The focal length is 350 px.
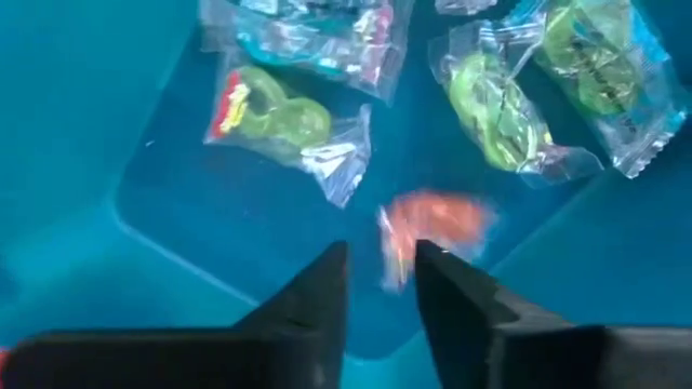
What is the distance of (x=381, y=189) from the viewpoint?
0.157 meters

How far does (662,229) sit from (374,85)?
0.113m

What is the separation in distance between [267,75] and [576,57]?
11.1 cm

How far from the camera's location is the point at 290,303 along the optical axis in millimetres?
66

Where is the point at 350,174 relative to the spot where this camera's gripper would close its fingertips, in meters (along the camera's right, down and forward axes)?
(-0.011, -0.026, 0.021)

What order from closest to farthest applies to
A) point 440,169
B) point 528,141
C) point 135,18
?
point 135,18
point 528,141
point 440,169

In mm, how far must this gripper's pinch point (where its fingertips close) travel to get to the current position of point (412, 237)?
57

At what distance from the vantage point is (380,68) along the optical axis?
130 mm

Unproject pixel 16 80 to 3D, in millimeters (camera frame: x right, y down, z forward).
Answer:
(-83, -28, 86)

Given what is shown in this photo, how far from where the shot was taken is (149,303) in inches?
6.01

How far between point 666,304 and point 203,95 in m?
0.180

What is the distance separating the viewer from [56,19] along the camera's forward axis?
0.279ft

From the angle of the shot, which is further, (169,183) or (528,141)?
(169,183)

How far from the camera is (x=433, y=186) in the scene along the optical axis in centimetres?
15.4

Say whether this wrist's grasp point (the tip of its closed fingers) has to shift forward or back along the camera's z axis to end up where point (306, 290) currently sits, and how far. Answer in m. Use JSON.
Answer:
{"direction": "back", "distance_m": 0.037}

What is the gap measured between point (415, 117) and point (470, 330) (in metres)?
0.095

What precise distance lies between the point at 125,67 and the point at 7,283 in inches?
3.44

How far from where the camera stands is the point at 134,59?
0.120 metres

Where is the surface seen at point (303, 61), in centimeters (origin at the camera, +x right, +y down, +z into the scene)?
(-1.8, -4.8, 12.6)

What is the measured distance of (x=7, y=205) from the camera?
0.113 meters

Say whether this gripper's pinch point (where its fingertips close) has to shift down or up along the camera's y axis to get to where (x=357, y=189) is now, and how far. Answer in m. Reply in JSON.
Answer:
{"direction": "up", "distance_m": 0.021}

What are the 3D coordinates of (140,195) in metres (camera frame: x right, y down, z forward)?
(-0.101, 0.000, 0.165)

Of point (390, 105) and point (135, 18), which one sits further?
point (390, 105)

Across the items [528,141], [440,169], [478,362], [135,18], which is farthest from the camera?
[440,169]

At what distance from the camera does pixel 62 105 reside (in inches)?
4.14

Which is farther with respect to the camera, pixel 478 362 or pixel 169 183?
pixel 169 183

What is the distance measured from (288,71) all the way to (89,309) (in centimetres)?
12.1
